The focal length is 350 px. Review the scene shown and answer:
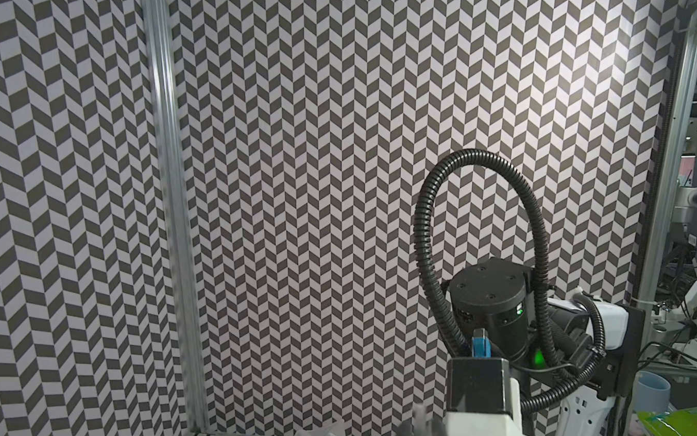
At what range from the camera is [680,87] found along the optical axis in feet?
1.71

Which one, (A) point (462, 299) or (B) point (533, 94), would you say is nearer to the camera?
(A) point (462, 299)

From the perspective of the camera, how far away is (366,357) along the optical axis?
747 mm

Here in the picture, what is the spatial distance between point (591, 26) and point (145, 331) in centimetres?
97.5

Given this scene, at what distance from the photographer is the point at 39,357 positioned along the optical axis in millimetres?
555

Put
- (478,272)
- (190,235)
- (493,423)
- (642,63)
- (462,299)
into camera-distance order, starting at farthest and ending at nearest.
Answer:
1. (190,235)
2. (642,63)
3. (478,272)
4. (462,299)
5. (493,423)

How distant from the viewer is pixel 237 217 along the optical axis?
0.76 metres

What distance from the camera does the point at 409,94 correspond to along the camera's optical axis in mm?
645

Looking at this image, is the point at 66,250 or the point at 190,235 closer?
the point at 66,250

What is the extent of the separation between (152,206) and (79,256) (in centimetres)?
15.0

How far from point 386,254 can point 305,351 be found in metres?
0.28

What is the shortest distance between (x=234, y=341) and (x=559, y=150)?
2.537ft

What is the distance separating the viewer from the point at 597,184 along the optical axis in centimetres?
59.6

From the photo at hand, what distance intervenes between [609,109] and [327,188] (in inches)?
21.41

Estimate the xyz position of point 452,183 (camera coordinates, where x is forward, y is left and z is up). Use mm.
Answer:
(654, -206, 62)

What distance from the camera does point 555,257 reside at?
2.068ft

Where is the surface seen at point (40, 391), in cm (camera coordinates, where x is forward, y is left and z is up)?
(55.7, 43.1, -23.3)

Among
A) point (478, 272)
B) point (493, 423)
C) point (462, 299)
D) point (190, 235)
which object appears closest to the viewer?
point (493, 423)

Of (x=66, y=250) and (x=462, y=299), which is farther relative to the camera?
(x=66, y=250)

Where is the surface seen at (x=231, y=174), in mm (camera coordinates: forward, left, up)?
(742, 226, 77)

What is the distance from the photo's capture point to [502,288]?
0.24 metres

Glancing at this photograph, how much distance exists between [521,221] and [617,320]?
10.71 inches

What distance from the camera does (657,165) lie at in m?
0.56
